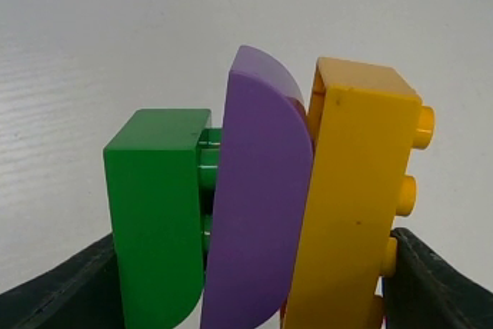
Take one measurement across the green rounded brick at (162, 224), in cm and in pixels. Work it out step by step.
Actual size ~ 2.0 cm
Opposite edges: (112, 224), (207, 224)
Apparent size = 207 - 112 = 95 px
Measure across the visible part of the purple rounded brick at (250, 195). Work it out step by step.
Actual size ~ 1.8 cm
Opposite edges: (214, 191), (305, 201)
Apparent size = sqrt((305 - 214)**2 + (201 - 191)**2) = 92 px
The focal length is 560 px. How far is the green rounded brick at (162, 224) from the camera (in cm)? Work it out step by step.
Distance from the camera = focal length * actual size / apparent size = 560 * 2.0 / 95 = 11.8 cm
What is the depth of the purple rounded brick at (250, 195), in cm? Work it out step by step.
Distance from the camera = focal length * actual size / apparent size = 560 * 1.8 / 92 = 11.0 cm
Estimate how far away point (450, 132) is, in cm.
35.8
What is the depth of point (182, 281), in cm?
12.1
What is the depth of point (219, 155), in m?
0.110
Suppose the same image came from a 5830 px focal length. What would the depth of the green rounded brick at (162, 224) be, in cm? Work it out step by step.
Distance from the camera = focal length * actual size / apparent size = 5830 * 2.0 / 95 = 122.7 cm
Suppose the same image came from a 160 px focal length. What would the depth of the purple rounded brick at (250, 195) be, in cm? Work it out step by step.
Distance from the camera = focal length * actual size / apparent size = 160 * 1.8 / 92 = 3.1 cm
